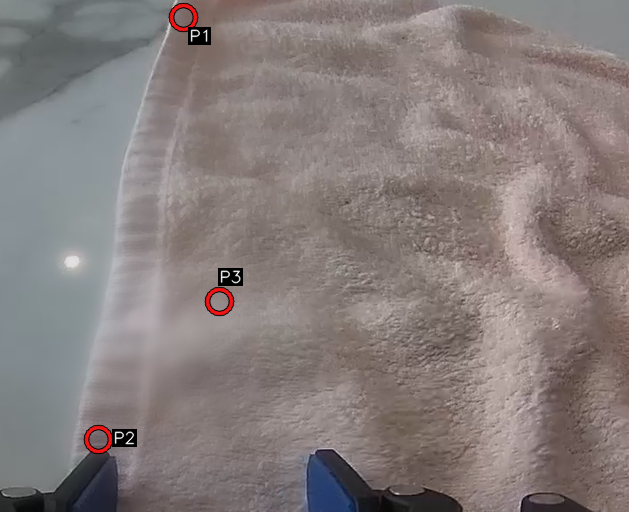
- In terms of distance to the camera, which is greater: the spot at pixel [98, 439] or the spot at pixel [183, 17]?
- the spot at pixel [183, 17]
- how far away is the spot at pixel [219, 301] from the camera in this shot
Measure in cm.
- 19.1 cm
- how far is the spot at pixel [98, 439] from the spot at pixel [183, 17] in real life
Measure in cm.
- 20.0 cm
